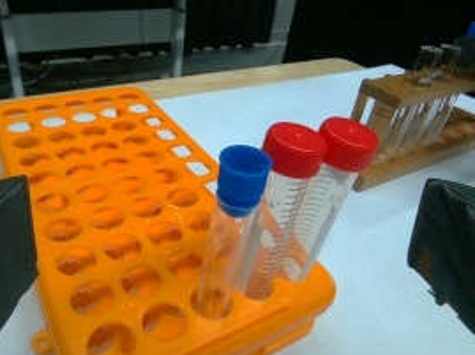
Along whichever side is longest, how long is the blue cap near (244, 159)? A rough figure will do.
2 centimetres

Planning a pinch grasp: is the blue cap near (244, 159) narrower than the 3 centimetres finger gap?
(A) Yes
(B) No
A

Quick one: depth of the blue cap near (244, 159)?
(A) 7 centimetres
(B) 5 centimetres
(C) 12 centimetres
C

